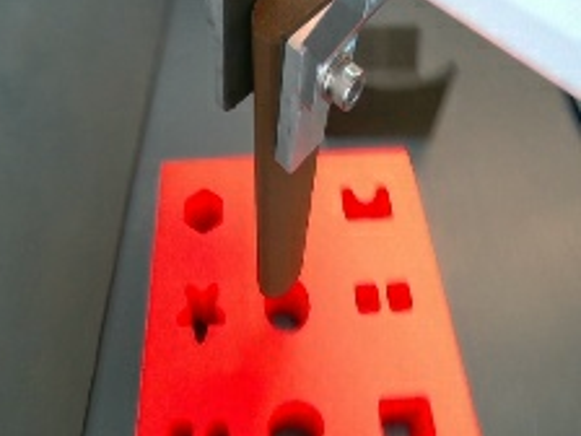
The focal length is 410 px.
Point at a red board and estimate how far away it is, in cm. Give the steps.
Pixel: (450, 330)
Edges: (146, 337), (455, 337)
Apparent span = 455 − 146 = 309 px
Actual span ≈ 22.8 cm
Depth = focal length × actual span / apparent span = 410 × 22.8 / 309 = 30.3 cm
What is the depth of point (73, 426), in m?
0.32
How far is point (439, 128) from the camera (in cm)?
45.2
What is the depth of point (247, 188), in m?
0.36
